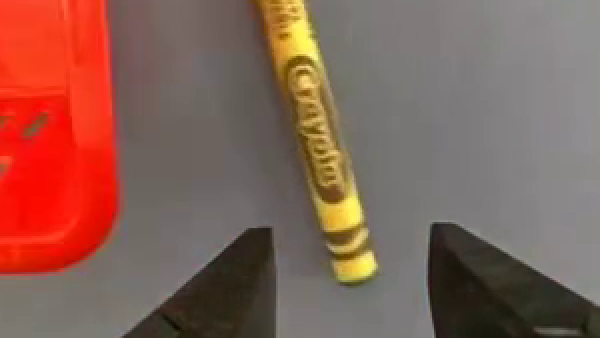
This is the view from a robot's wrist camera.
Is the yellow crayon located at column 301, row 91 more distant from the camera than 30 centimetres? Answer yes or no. No
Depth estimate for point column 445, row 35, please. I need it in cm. 12.8
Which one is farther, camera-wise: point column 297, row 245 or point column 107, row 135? point column 297, row 245
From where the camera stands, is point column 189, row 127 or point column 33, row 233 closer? point column 33, row 233
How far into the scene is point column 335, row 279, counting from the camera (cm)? 13.5
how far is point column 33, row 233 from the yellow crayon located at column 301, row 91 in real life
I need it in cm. 6.0
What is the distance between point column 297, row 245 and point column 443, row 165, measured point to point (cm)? 3.4
